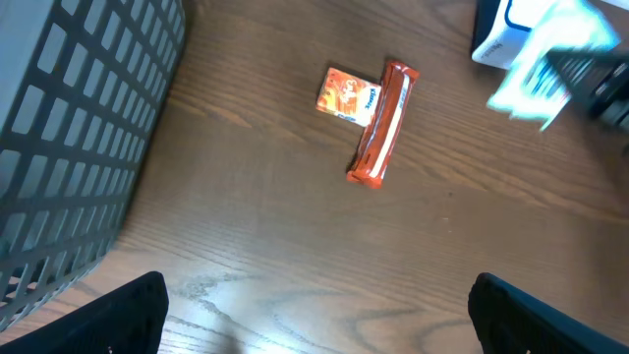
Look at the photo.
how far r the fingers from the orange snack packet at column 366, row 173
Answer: 33.3 cm
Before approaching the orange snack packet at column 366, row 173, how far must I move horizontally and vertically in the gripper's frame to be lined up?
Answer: right: 6.5 cm / down: 10.8 cm
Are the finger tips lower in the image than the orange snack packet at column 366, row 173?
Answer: yes
